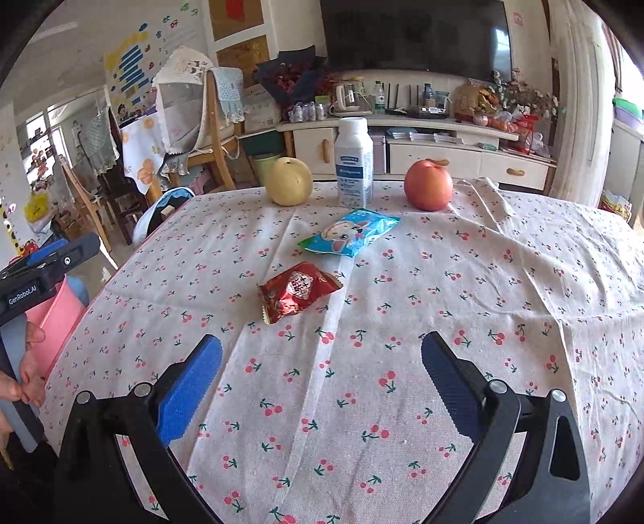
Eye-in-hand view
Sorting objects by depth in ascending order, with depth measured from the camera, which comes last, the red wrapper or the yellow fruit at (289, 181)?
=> The yellow fruit.
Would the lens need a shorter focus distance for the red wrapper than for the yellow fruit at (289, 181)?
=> Yes.
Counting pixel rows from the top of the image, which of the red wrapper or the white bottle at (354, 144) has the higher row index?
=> The red wrapper.
